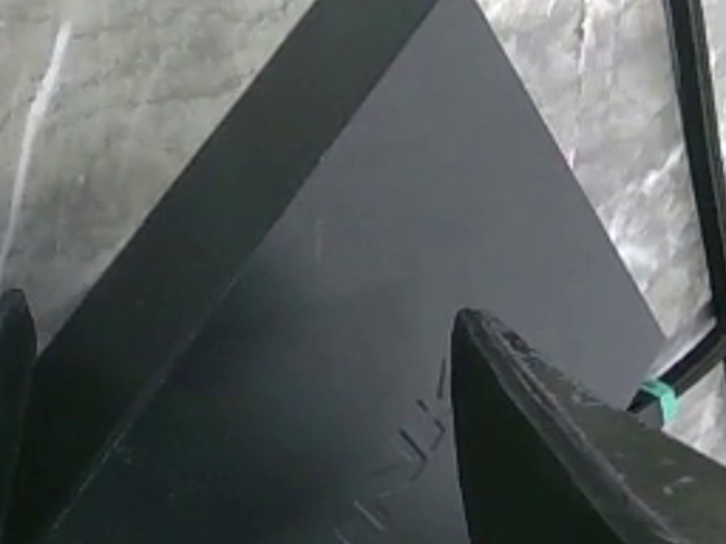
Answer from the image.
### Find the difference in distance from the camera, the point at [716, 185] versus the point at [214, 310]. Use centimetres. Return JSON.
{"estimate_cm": 12.7}

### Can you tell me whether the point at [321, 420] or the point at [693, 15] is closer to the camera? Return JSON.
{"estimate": "point at [321, 420]"}

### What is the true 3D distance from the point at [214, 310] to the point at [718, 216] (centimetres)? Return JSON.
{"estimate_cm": 16.9}

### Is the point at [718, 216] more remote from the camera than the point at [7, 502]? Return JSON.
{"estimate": true}

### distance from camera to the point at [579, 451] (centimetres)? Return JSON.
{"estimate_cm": 9.7}

